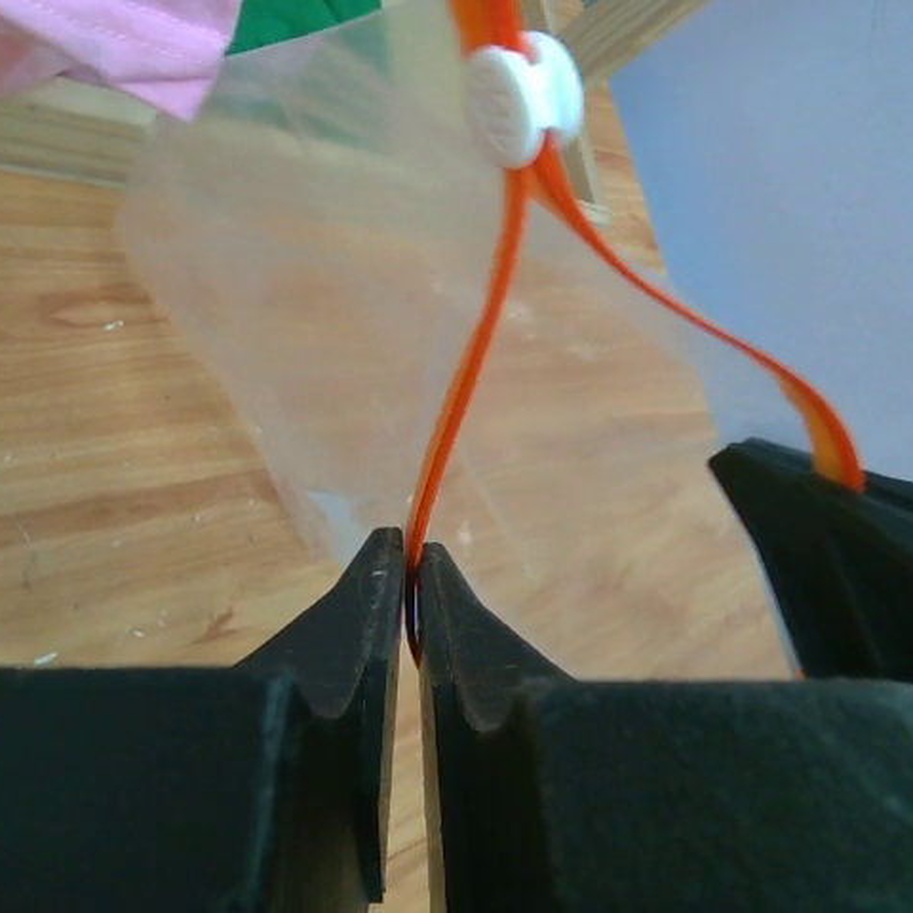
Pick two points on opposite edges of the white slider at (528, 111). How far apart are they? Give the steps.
Physical span ≈ 1.3 cm
Edges: (507, 50), (541, 147)
Span in the image = √((541 - 507)² + (147 - 50)²) = 103 px
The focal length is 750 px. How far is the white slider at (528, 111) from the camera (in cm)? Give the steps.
Depth = focal length × physical span / span in the image = 750 × 1.3 / 103 = 9.5 cm
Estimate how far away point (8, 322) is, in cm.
31.7
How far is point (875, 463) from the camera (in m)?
0.634
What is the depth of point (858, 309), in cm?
62.8
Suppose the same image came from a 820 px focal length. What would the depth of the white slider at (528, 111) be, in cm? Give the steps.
Depth = focal length × physical span / span in the image = 820 × 1.3 / 103 = 10.3 cm
